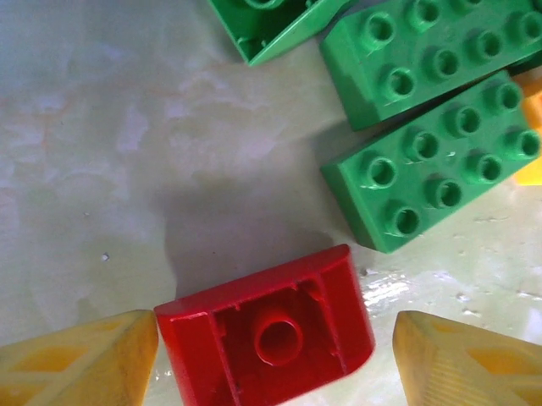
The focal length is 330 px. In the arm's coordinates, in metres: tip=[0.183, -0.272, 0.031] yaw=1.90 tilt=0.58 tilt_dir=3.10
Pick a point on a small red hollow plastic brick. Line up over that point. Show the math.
Small red hollow plastic brick: at (267, 334)
Spot straight below the gripper: (274, 306)
Offset right in the image ≈ -0.002 m
Offset up in the image ≈ -0.008 m
Image right, in the arm's axes = (cos(yaw), sin(yaw)) = (cos(1.90), sin(1.90)) = (-0.323, 0.946)
Image up, in the arm's axes = (-sin(yaw), cos(yaw)) = (-0.946, -0.323)
Move = offset right * image right + offset up * image up = -0.002 * (-0.323, 0.946) + (-0.008) * (-0.946, -0.323) = (0.008, 0.001) m
Goal = tip + move = (0.183, -0.272) + (0.008, 0.001) = (0.191, -0.271) m
Length of the move = sqrt(0.008^2 + 0.001^2) = 0.008 m
Already lined up (within 0.02 m)? 0.008 < 0.02, so yes
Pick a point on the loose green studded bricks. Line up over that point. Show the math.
Loose green studded bricks: at (428, 182)
Spot straight below the gripper: (274, 306)
Offset right in the image ≈ 0.045 m
Offset up in the image ≈ 0.036 m
Image right, in the arm's axes = (cos(yaw), sin(yaw)) = (cos(1.90), sin(1.90)) = (-0.323, 0.946)
Image up, in the arm's axes = (-sin(yaw), cos(yaw)) = (-0.946, -0.323)
Move = offset right * image right + offset up * image up = 0.045 * (-0.323, 0.946) + 0.036 * (-0.946, -0.323) = (-0.049, 0.031) m
Goal = tip + move = (0.183, -0.272) + (-0.049, 0.031) = (0.134, -0.241) m
Length of the move = sqrt((-0.049)^2 + 0.031^2) = 0.058 m
Already lined up (within 0.02 m)? 0.058 >= 0.02, so no
